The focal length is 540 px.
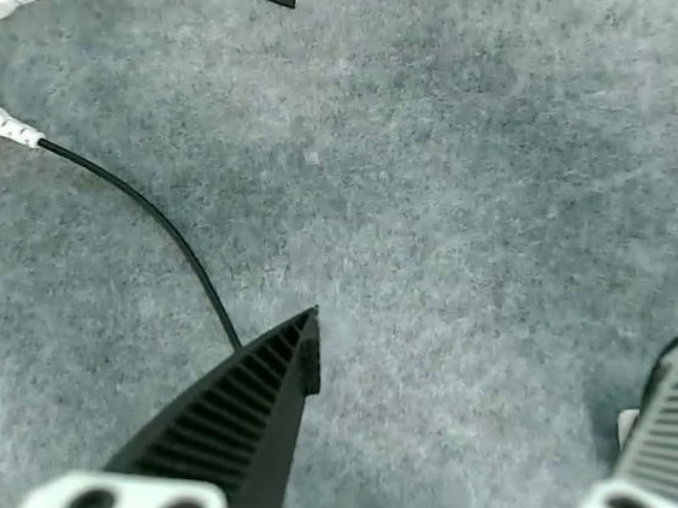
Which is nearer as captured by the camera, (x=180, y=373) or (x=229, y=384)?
(x=229, y=384)

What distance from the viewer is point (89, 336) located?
0.23 metres

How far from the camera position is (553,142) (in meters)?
0.21

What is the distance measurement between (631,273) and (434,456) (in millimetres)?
101

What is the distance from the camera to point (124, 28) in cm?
24.2

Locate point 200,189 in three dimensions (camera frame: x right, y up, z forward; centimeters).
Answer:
(-5.8, 2.7, 23.1)

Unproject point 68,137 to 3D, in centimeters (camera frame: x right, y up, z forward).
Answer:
(-11.9, 5.1, 24.3)

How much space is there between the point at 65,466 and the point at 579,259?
0.739 feet

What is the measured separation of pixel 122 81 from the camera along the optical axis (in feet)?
0.79

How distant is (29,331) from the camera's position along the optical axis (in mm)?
239

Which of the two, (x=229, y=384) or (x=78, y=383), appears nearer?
(x=229, y=384)

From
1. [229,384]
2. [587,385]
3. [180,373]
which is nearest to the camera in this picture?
[229,384]

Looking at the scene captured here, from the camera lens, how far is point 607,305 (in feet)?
0.66

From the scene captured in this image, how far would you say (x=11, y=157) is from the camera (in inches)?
9.69

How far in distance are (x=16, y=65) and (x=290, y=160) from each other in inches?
5.38

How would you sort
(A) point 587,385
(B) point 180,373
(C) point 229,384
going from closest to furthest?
1. (C) point 229,384
2. (A) point 587,385
3. (B) point 180,373

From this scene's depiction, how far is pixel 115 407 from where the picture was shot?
23.1 cm

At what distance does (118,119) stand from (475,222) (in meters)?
0.16

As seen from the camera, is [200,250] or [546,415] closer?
[546,415]

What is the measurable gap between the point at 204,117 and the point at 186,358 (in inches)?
4.00

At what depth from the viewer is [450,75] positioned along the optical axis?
0.22 meters

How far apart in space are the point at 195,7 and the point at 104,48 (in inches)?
1.77

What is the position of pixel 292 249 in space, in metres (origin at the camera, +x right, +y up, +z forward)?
(-0.019, 0.002, 0.222)
